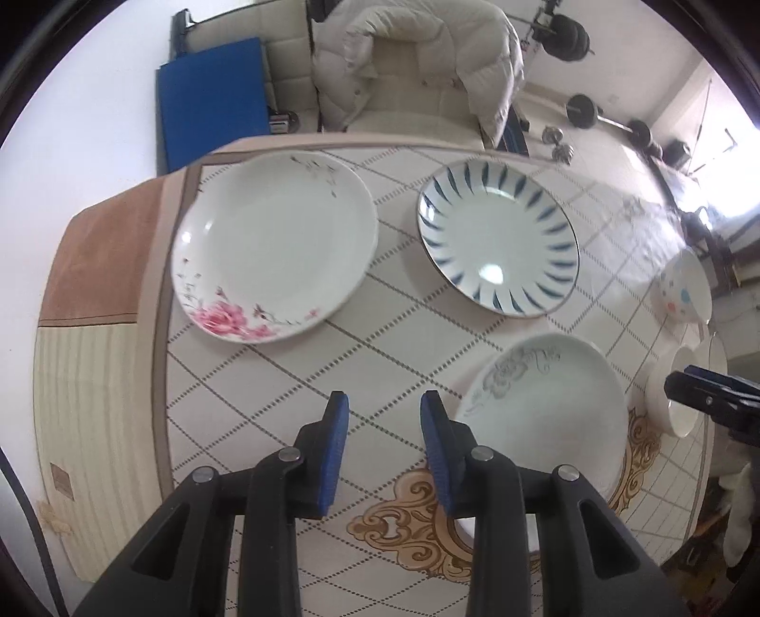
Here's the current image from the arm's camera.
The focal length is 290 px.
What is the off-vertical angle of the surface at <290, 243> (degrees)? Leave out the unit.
90
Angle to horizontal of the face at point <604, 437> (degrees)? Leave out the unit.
31
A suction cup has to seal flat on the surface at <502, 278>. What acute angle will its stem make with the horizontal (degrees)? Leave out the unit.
89
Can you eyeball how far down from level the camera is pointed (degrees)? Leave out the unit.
74
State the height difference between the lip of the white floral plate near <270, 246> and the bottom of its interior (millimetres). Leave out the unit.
21
